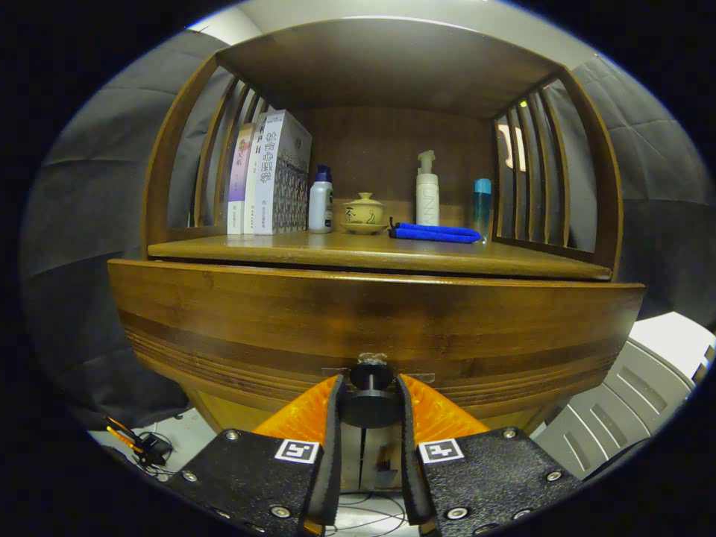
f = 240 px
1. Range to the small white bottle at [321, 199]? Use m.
Estimated at 0.402 metres.
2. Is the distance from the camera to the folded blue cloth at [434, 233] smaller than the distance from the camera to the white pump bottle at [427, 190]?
yes
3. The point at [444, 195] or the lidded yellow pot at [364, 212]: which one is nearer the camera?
The lidded yellow pot at [364, 212], it seems.
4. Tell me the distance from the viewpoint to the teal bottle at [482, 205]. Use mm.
I'd estimate 412 millimetres.
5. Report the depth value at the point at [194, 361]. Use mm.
Close to 179 millimetres.
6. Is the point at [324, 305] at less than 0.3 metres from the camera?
yes
